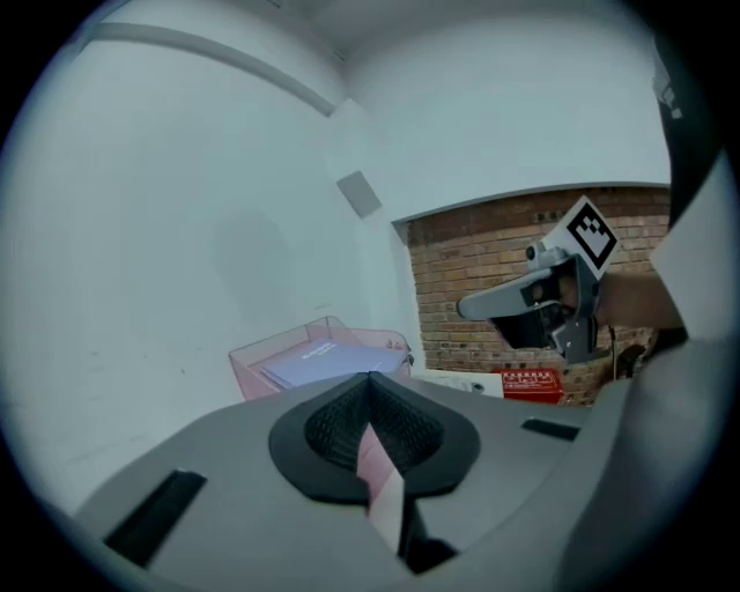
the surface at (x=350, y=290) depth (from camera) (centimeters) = 77
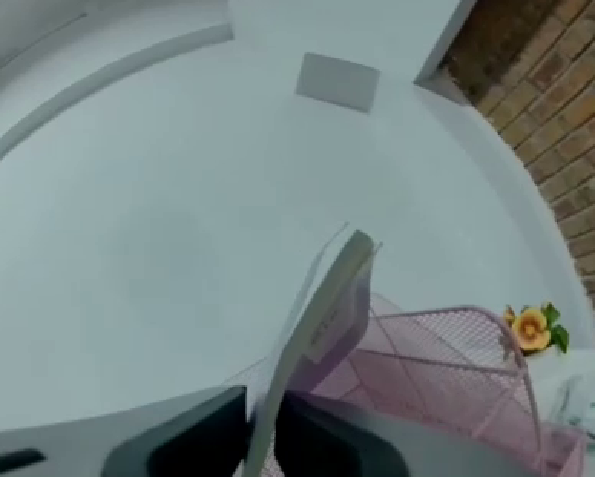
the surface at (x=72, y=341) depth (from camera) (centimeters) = 33
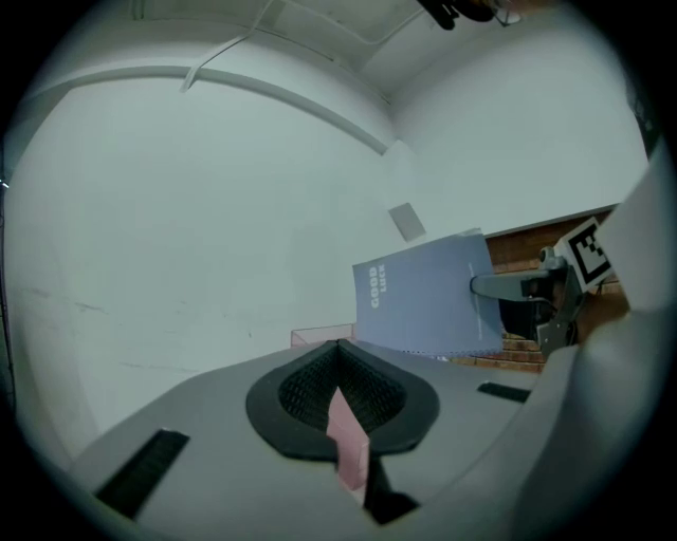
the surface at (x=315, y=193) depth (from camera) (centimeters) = 62
